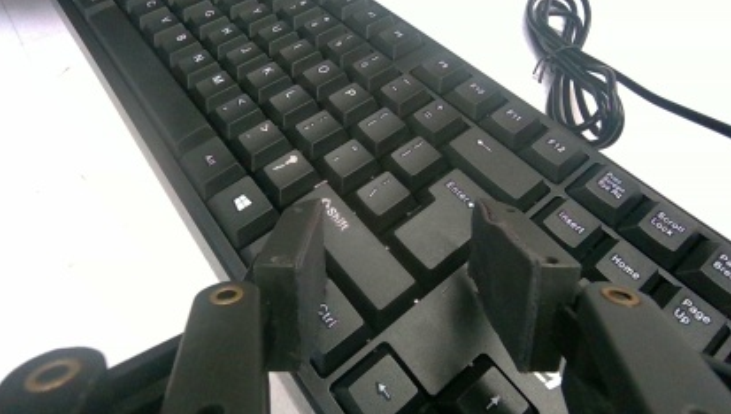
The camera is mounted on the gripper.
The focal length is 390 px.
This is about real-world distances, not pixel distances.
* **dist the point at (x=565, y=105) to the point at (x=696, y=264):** 8.8 centimeters
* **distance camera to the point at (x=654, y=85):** 18.8 centimeters
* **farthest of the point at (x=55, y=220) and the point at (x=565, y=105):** The point at (x=565, y=105)
